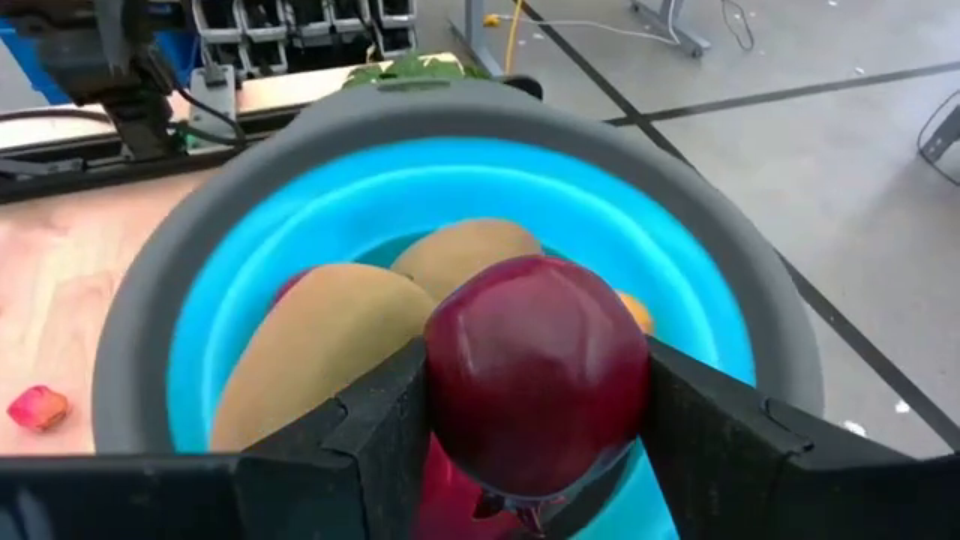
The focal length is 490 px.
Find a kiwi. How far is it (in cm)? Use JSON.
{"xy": [348, 315], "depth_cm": 11.5}
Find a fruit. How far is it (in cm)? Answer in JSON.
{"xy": [537, 360], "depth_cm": 8.4}
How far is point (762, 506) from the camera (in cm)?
6.1
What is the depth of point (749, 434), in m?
0.063
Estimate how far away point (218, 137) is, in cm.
52.8
